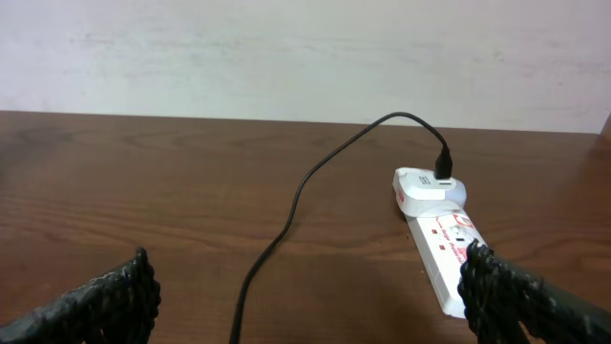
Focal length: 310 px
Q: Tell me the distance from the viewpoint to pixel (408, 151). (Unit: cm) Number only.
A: 52.1
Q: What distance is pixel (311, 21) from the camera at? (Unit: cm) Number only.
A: 52.7
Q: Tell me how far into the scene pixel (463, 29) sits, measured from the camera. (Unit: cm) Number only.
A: 52.4
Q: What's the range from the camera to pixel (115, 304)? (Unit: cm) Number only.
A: 7.7
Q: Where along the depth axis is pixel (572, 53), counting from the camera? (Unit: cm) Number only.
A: 53.7
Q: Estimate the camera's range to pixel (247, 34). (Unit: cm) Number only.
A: 54.1
